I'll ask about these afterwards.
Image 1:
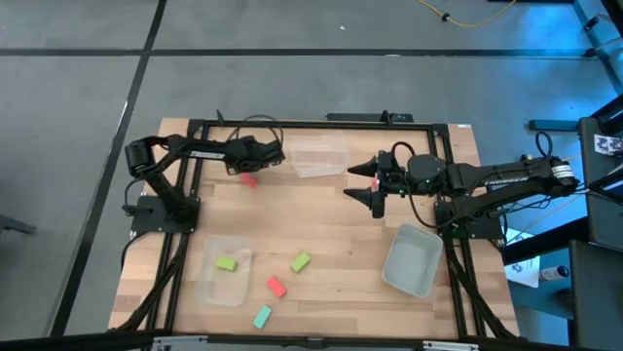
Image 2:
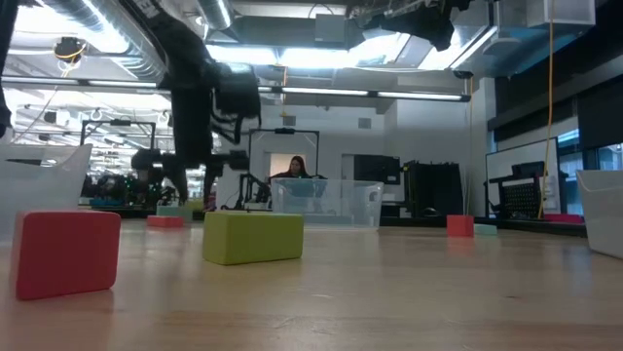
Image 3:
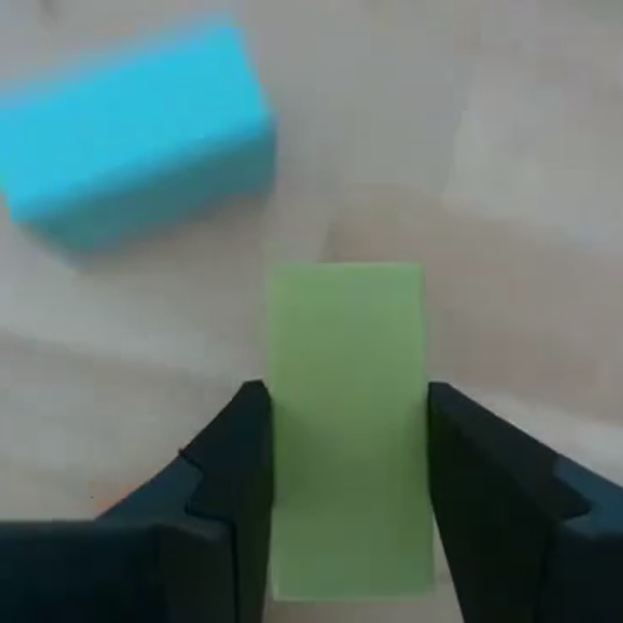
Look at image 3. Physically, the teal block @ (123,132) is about 6 cm in length.
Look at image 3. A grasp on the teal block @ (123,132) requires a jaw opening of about 4 cm.
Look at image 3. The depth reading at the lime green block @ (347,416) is 10 cm.
